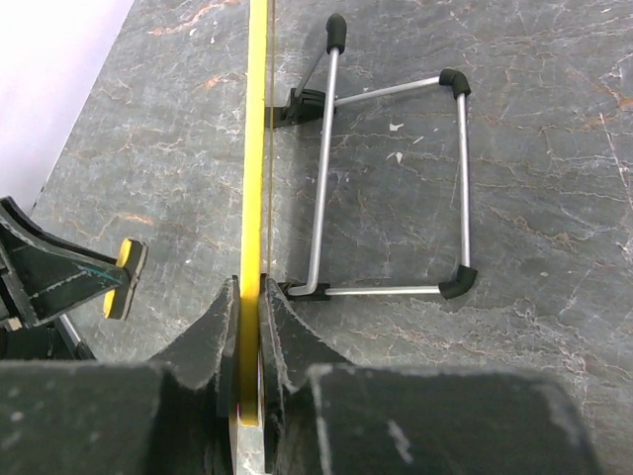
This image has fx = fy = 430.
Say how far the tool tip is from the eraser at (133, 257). 24.5 centimeters
